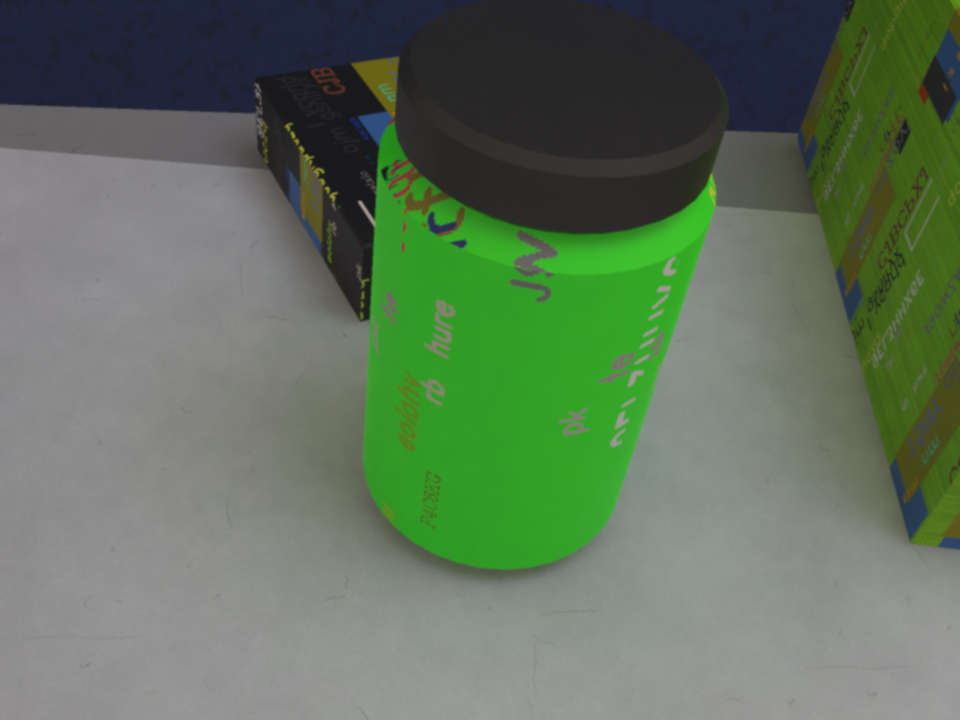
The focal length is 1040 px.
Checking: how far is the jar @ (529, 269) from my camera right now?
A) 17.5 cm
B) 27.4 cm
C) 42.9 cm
A) 17.5 cm
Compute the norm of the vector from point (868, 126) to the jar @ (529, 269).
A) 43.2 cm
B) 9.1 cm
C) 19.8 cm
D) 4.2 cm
C) 19.8 cm
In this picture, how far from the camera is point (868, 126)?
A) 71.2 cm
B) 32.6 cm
B) 32.6 cm
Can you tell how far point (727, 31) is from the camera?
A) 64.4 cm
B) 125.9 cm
A) 64.4 cm
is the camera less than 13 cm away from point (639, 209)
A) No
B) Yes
A) No
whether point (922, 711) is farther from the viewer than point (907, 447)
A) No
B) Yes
A) No
